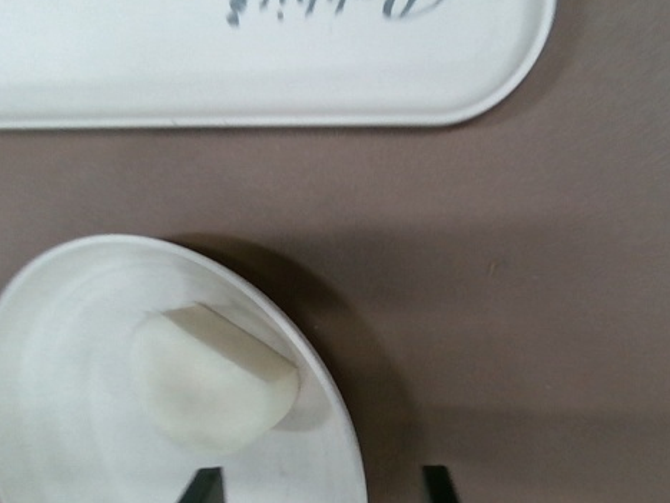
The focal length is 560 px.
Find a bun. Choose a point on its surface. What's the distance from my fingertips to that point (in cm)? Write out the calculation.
Where the fingertips would meet: pixel (322, 492), depth: about 16.4 cm
Bun: pixel (209, 381), depth: about 20.9 cm
Forward = object depth - fingertip depth = 20.9 - 16.4 = 4.5 cm
Right of the fingertips: about -4.5 cm
Down from the fingertips: about -2.5 cm
Straight-line distance = sqrt(forward^2 + right^2 + down^2) = sqrt(4.5^2 + (-4.5)^2 + (-2.5)^2) = 6.8 cm
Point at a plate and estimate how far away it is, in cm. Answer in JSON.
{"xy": [56, 419], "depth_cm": 25.5}
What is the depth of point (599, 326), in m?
0.185
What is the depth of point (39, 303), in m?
0.230
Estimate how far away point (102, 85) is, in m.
0.224
